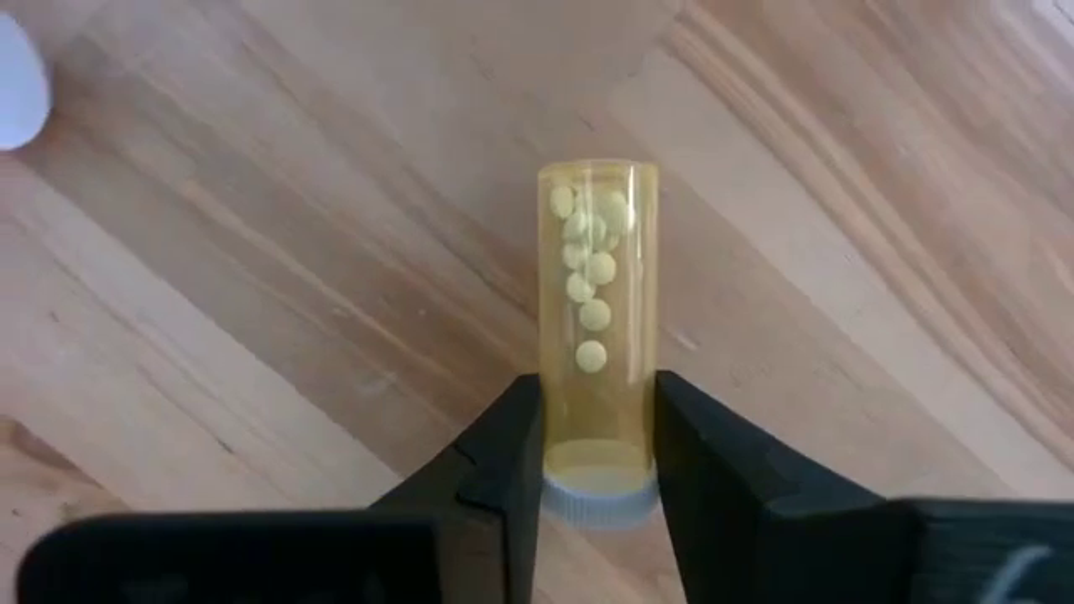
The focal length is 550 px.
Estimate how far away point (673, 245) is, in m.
0.115
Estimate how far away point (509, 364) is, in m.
0.117
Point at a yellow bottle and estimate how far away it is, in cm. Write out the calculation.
Location: (598, 192)
Edge pixels: (598, 160), (598, 527)
Span in pixels = 527 - 160 = 367 px
Real span: about 6.7 cm
Depth = focal length * real span / span in pixels = 550 * 6.7 / 367 = 10.0 cm
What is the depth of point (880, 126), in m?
0.114
